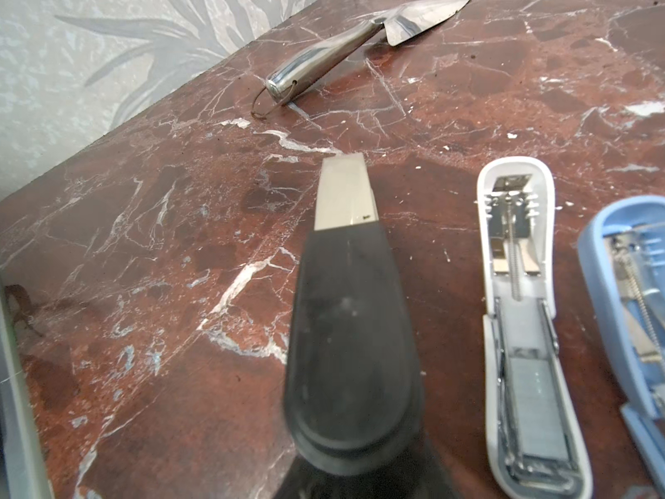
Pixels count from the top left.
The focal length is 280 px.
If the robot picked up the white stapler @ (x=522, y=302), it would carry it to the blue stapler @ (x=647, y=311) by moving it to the right in the frame.
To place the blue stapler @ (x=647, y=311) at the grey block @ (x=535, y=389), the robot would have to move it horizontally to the left in the image.
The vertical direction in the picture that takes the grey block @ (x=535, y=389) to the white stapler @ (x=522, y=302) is up.
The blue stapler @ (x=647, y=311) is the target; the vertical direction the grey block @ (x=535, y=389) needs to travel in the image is up.
